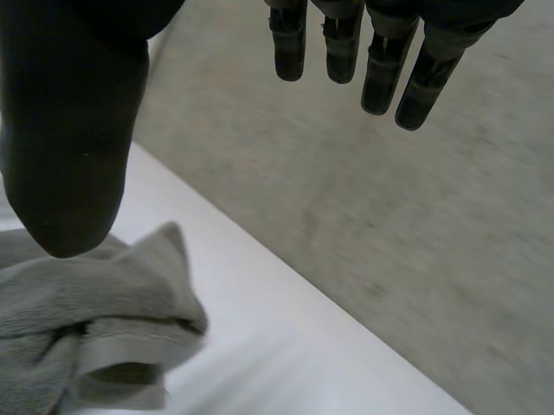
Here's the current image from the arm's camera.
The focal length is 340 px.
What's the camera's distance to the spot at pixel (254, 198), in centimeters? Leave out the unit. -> 76.2
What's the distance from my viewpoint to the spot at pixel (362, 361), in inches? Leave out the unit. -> 20.9
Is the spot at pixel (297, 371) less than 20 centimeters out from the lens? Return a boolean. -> false
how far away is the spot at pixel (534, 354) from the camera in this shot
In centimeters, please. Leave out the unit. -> 52.4
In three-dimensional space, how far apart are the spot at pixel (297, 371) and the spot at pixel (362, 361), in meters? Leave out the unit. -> 0.149
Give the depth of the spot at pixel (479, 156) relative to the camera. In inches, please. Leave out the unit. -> 22.1
